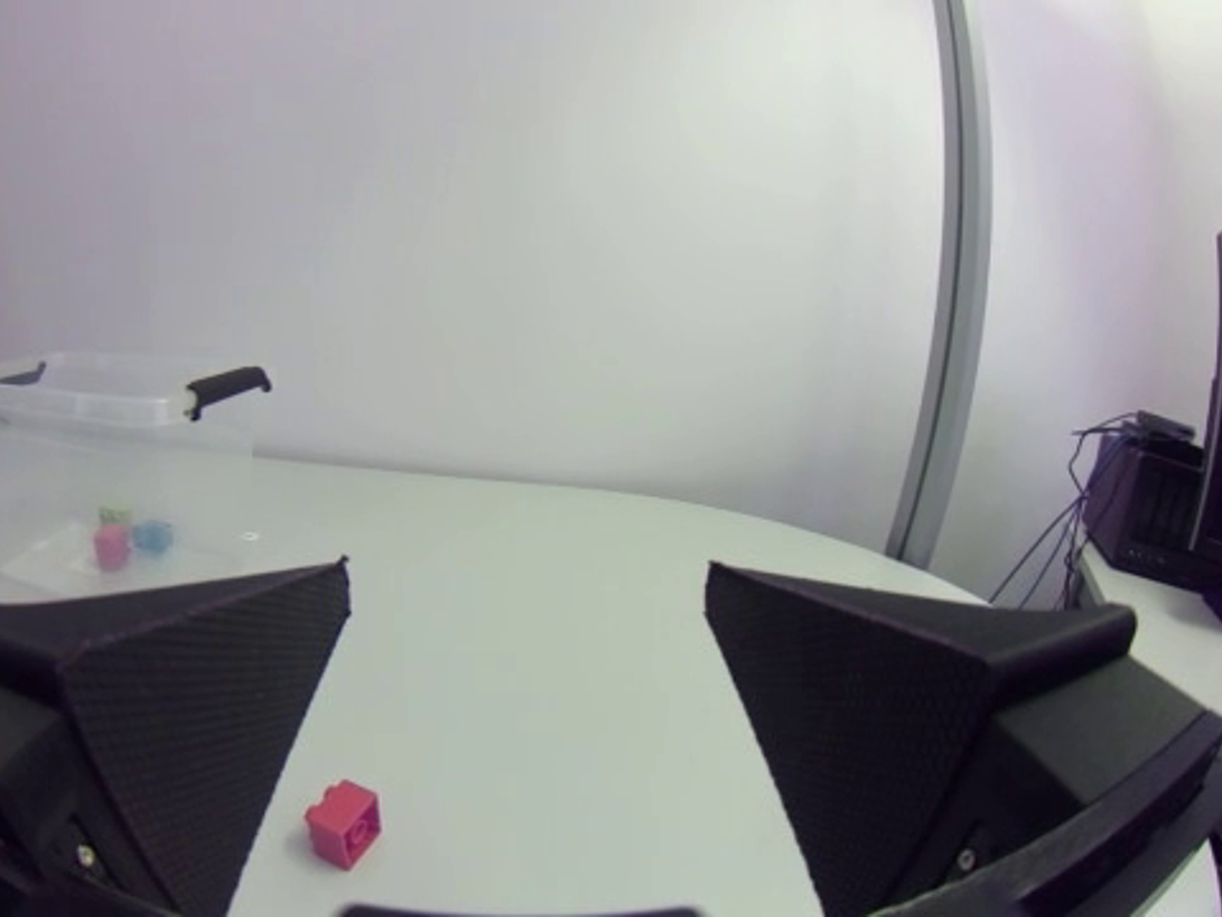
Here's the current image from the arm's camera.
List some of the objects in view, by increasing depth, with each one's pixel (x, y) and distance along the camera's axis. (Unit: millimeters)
1. pink toy brick: [344, 824]; 201 mm
2. pink toy brick: [110, 541]; 332 mm
3. blue toy brick: [151, 536]; 345 mm

